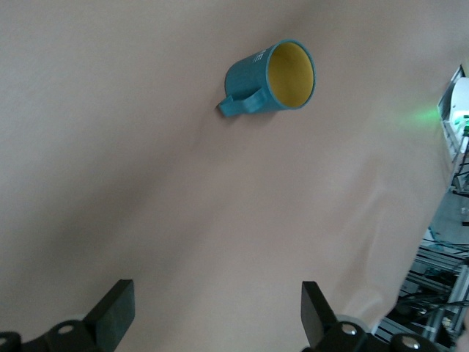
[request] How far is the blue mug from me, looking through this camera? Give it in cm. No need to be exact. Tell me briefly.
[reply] The distance between the lens and the blue mug is 36 cm.
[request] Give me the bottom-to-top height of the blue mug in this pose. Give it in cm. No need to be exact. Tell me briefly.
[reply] The blue mug stands 9 cm high.
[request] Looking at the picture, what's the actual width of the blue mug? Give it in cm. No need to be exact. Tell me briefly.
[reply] The physical width of the blue mug comes out to 7 cm.
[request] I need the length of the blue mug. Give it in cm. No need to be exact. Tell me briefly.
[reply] From one end to the other, the blue mug is roughly 12 cm.
